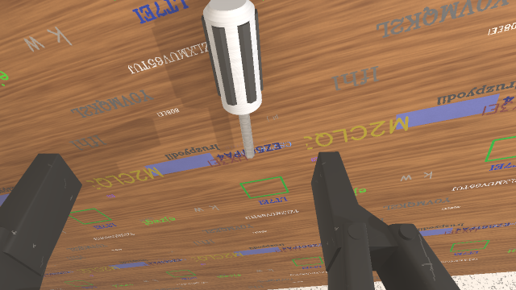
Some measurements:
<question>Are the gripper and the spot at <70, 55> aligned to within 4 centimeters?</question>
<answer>Nope.</answer>
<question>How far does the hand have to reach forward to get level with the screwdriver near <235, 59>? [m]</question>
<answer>Roughly 0.040 meters.</answer>
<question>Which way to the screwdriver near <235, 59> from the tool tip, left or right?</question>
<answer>Right.</answer>
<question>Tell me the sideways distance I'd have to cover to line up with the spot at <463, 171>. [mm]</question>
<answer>Right: 176 millimeters.</answer>
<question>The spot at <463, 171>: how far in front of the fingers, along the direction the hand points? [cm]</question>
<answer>Roughly 5.8 centimeters.</answer>
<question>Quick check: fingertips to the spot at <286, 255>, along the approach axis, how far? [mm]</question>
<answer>Roughly 67 millimeters.</answer>
